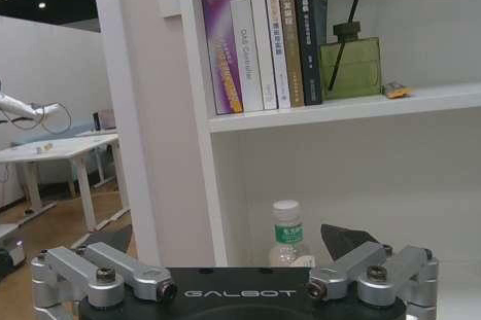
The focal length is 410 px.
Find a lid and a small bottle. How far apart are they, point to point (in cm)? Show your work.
Lid: at (285, 210), depth ≈ 60.2 cm
Small bottle: at (290, 251), depth ≈ 60.7 cm
Offset across the image ≈ 6.4 cm
Depth offset = 60.7 - 60.2 = 0.5 cm
Distance = sqrt(offset across the image^2 + depth offset^2) = sqrt(6.4^2 + 0.5^2) = 6.4 cm
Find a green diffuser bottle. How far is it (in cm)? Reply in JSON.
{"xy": [359, 67], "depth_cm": 63.3}
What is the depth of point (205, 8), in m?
0.615
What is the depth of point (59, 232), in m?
3.560
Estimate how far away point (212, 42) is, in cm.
62.2
